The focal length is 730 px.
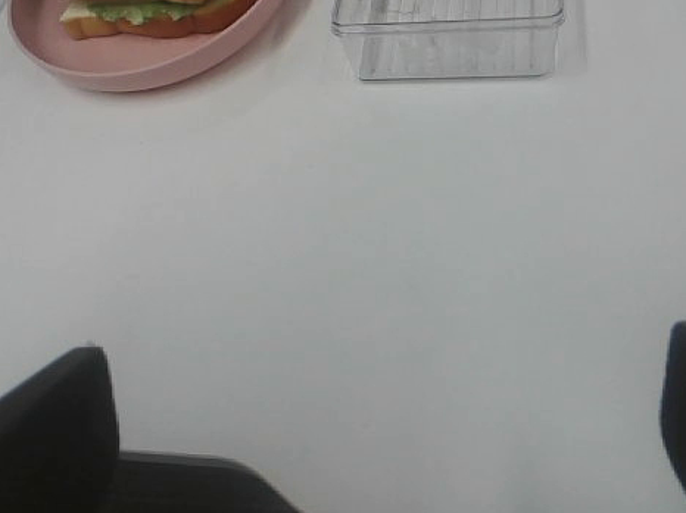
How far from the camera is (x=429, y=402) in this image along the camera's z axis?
347 mm

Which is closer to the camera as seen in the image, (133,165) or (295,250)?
(295,250)

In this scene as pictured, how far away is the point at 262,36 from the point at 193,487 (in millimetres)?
294

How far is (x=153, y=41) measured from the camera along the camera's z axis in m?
0.507

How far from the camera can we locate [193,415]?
36.7 centimetres

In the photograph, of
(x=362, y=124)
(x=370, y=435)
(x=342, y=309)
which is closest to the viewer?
(x=370, y=435)

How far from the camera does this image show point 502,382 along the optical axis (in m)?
0.344

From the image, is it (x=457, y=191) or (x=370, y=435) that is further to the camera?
(x=457, y=191)

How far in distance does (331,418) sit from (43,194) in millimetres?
235

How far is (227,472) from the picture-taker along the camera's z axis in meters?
0.350

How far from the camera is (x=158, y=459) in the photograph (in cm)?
36.0

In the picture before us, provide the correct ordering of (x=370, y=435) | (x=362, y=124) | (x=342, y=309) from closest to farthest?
(x=370, y=435) < (x=342, y=309) < (x=362, y=124)

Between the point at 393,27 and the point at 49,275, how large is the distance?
9.48 inches

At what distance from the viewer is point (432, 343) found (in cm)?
36.0

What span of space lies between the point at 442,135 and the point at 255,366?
168 mm

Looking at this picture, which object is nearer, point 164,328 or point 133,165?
point 164,328

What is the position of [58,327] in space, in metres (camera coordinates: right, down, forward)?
(-0.151, 0.037, 0.407)

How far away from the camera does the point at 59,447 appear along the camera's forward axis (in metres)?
0.105

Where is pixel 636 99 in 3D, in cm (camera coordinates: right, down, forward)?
(16.7, -9.0, 40.9)

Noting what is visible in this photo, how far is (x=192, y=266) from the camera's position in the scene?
0.410 meters

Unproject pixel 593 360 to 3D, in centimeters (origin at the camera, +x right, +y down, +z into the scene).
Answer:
(11.6, 4.8, 34.1)

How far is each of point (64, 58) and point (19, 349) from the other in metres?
0.217

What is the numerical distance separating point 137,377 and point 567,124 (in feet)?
0.880
